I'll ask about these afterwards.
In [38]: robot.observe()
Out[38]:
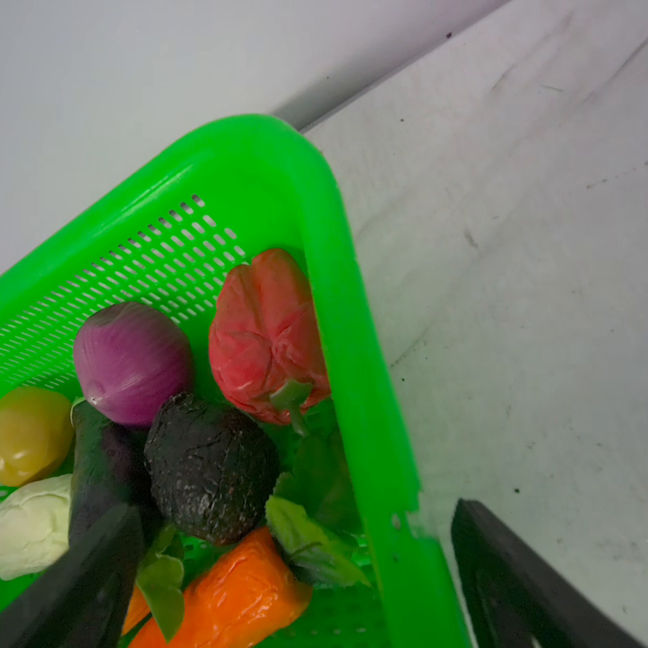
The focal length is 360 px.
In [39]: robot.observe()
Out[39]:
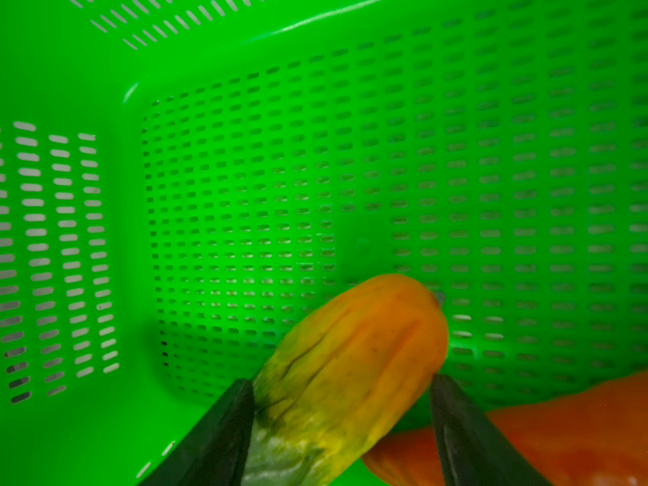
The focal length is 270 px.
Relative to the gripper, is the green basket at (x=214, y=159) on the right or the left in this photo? Left.
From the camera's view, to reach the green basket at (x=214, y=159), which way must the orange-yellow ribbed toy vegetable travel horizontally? Left.
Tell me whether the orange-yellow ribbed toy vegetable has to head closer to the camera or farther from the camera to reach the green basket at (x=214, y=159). Farther.
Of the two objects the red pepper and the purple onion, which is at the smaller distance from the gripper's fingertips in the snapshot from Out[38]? The red pepper.
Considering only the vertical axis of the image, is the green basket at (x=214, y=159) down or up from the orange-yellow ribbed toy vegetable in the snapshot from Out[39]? Up.
